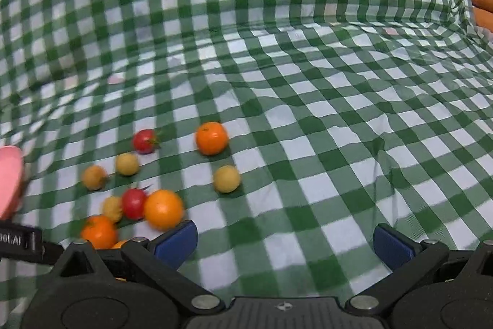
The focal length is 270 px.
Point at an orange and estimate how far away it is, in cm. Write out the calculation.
Position in the image: (211, 136)
Opposite edges: (196, 143), (226, 133)
Span in pixels = sqrt((226 - 196)**2 + (143 - 133)**2) = 32 px
Actual span ~ 3.6 cm
Distance = focal length * actual span / span in pixels = 270 * 3.6 / 32 = 30.4 cm
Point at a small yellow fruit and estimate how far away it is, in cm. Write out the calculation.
Position in the image: (227, 177)
Opposite edges: (227, 165), (227, 193)
Span in pixels = 193 - 165 = 28 px
Actual span ~ 2.8 cm
Distance = focal length * actual span / span in pixels = 270 * 2.8 / 28 = 27.0 cm
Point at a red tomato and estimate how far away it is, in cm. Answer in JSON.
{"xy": [133, 198], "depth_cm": 23.7}
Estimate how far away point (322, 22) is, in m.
0.579
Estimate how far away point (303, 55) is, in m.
0.463
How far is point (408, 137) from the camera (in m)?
0.326
